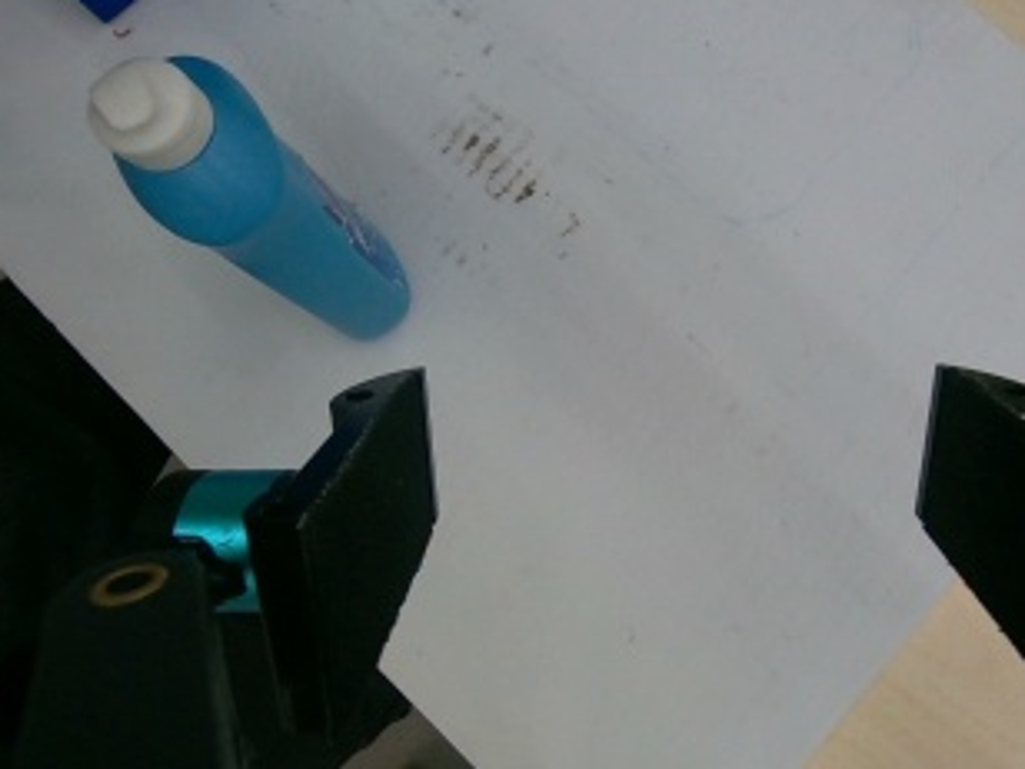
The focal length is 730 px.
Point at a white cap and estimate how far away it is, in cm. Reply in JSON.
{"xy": [148, 111], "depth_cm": 21.5}
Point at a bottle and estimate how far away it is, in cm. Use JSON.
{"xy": [221, 181], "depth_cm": 24.0}
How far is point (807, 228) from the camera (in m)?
0.41
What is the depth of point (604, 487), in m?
0.39
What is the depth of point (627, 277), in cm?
40.6
